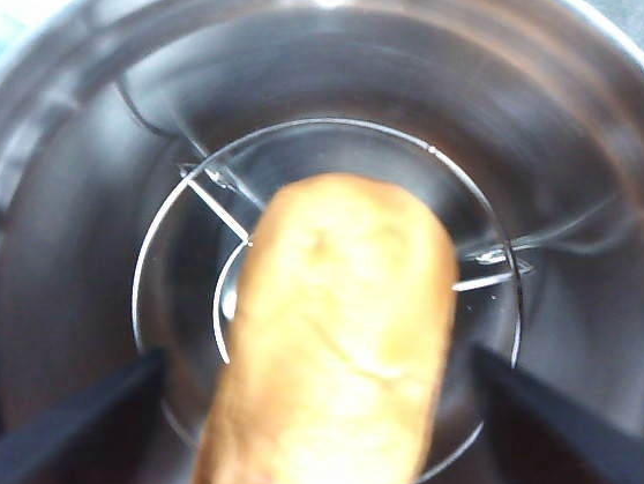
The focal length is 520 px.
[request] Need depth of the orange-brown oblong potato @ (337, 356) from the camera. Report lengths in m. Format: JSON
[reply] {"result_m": 0.102}
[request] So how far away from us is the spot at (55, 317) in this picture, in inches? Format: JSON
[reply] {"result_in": 5.0}
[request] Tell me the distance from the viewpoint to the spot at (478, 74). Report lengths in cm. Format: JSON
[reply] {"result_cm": 12.5}
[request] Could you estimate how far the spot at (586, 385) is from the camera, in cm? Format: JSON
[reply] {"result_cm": 12.2}
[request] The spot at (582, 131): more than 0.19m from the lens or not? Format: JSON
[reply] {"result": false}
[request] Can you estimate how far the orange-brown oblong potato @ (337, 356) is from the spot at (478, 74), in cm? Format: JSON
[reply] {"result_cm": 7.5}
